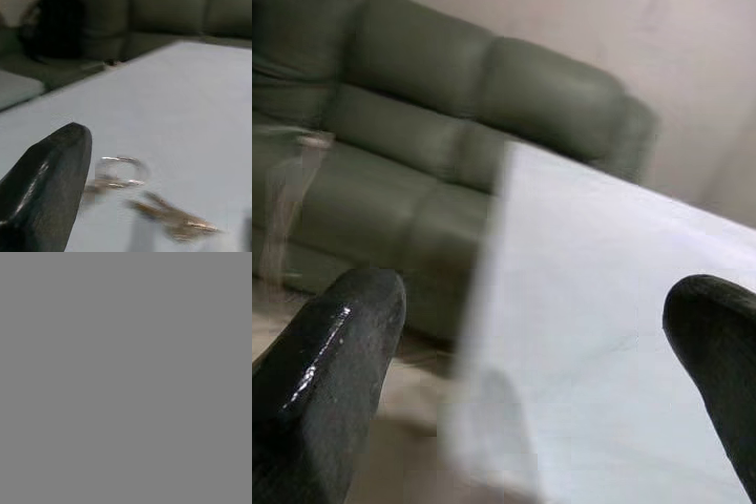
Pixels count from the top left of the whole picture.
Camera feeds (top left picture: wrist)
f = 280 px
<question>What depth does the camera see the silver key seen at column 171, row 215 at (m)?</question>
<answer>~0.213 m</answer>
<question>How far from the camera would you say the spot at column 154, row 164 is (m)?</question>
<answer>~0.271 m</answer>
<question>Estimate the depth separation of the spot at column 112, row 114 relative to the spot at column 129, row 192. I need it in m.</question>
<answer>~0.143 m</answer>
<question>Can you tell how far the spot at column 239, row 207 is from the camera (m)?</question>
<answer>~0.214 m</answer>
